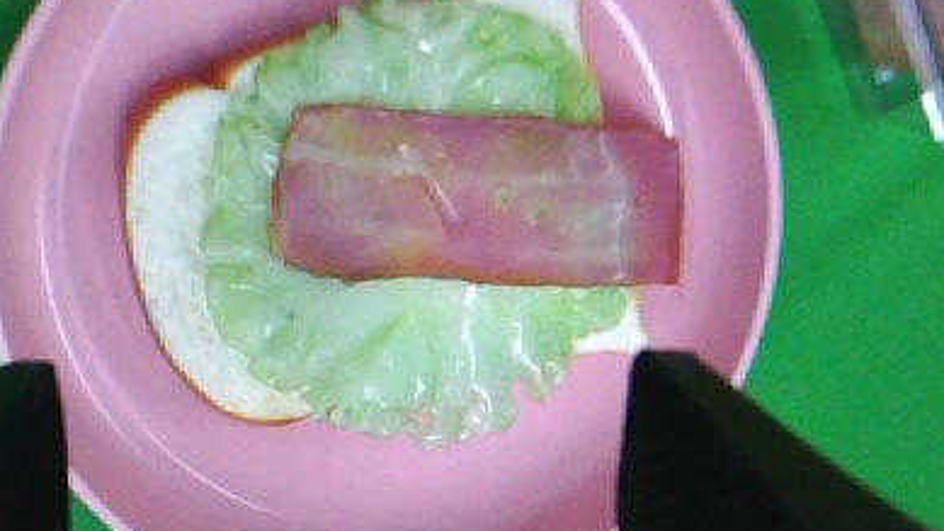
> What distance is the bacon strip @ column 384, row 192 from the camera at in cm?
30.9cm
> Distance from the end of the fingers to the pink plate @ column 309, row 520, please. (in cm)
22.9cm
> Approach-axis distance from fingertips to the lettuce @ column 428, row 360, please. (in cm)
17.6cm
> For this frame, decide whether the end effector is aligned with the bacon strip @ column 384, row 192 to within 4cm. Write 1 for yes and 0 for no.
0
